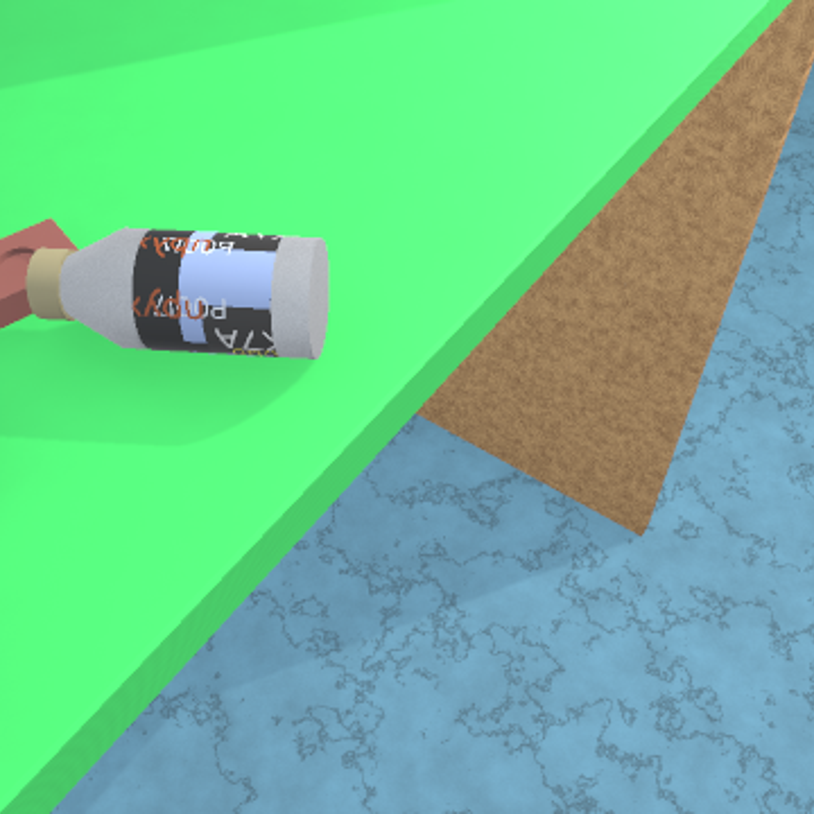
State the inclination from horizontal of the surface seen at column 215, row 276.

31°.

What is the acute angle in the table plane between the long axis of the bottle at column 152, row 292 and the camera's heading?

84°.

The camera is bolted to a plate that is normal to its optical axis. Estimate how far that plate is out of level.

40°.

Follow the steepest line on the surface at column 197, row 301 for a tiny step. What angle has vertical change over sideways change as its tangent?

55°.

